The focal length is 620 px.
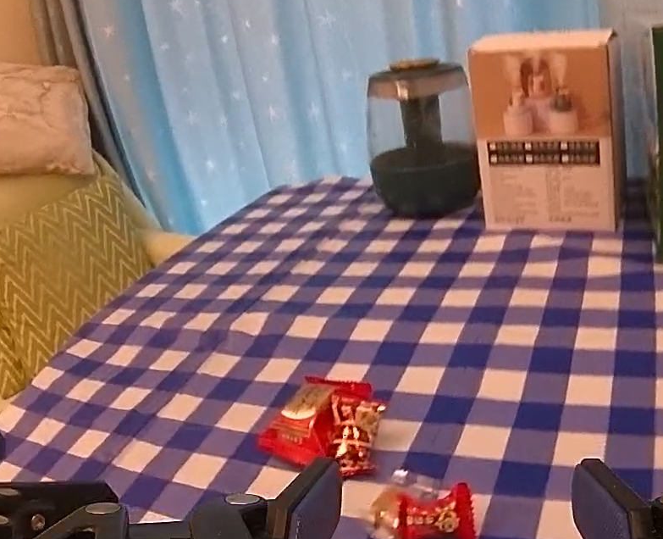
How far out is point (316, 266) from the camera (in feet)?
2.032

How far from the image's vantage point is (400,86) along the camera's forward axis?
652mm

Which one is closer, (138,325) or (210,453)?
(210,453)

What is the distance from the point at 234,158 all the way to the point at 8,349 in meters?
0.641

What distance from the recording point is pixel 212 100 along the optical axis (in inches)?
51.95

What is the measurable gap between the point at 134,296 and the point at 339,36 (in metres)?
0.598

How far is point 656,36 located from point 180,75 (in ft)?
3.652

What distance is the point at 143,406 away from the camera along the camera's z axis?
0.458 meters

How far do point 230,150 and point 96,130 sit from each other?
43.8cm

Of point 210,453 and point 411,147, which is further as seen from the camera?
point 411,147

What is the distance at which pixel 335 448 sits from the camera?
35.6cm

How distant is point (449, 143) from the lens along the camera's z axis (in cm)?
68.9

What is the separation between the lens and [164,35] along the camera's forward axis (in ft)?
4.252

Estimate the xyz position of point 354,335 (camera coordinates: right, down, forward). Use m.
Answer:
(0.017, 0.050, 0.481)

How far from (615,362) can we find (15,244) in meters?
1.189

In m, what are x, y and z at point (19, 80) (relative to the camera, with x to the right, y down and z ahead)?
(-0.790, -0.471, 1.397)

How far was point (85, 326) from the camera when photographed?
60.8 cm

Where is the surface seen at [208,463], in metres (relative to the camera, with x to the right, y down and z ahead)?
(-0.080, 0.119, 0.382)

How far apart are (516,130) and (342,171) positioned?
0.610m

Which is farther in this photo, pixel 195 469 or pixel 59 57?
pixel 59 57

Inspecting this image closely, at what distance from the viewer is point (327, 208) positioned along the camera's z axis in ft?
2.585

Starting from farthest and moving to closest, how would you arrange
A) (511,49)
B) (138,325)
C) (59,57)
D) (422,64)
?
(59,57), (422,64), (138,325), (511,49)

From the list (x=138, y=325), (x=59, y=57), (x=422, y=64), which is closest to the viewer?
(x=138, y=325)
